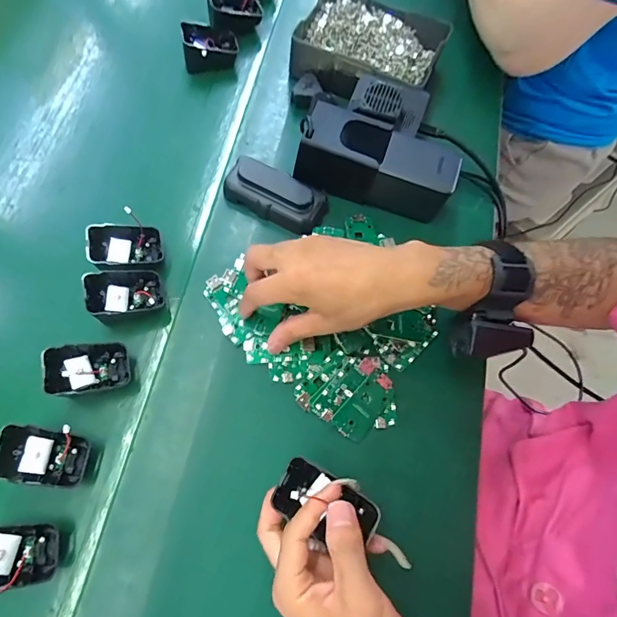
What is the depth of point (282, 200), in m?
0.39
